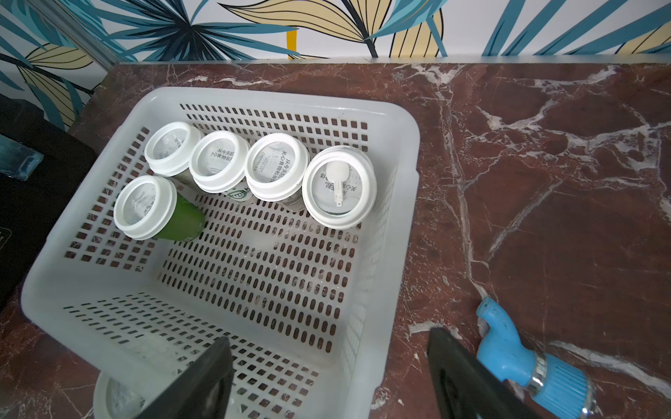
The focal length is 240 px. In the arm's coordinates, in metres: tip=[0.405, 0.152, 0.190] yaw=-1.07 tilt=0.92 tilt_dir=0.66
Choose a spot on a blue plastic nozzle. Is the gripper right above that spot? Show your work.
Blue plastic nozzle: at (508, 348)
Where the gripper would land: (354, 334)
Offset right in the picture ~ 0.124 m
Offset up in the picture ~ -0.010 m
Picture right, in the arm's axes = (cos(yaw), sin(yaw)) = (cos(-1.07), sin(-1.07)) = (0.480, -0.877)
Picture up, in the arm's axes = (-sin(yaw), cos(yaw)) = (0.877, 0.480)
Move = offset right * picture right + offset up * picture up = 0.124 * (0.480, -0.877) + (-0.010) * (0.877, 0.480) = (0.051, -0.114) m
New position = tip + move = (0.405, 0.152) + (0.051, -0.114) = (0.456, 0.038) m
Distance to move = sqrt(0.051**2 + (-0.114)**2) = 0.125 m
Lined up (within 0.02 m)? 0.125 >= 0.02, so no
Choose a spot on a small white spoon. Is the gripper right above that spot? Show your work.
Small white spoon: at (336, 181)
Where the gripper would land: (354, 334)
Offset right in the picture ~ -0.015 m
Offset up in the picture ~ 0.123 m
Picture right, in the arm's axes = (cos(yaw), sin(yaw)) = (cos(-1.07), sin(-1.07)) = (0.480, -0.877)
Picture up, in the arm's axes = (-sin(yaw), cos(yaw)) = (0.877, 0.480)
Move = offset right * picture right + offset up * picture up = -0.015 * (0.480, -0.877) + 0.123 * (0.877, 0.480) = (0.101, 0.072) m
New position = tip + move = (0.405, 0.152) + (0.101, 0.072) = (0.506, 0.224) m
Distance to move = sqrt(0.101**2 + 0.072**2) = 0.124 m
Lined up (within 0.02 m)? 0.124 >= 0.02, so no
